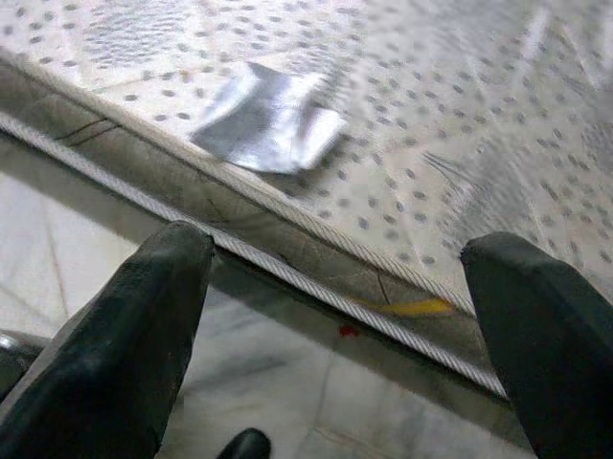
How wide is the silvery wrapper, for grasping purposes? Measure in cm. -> 9.7 centimeters
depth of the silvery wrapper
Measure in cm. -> 30.2 centimeters
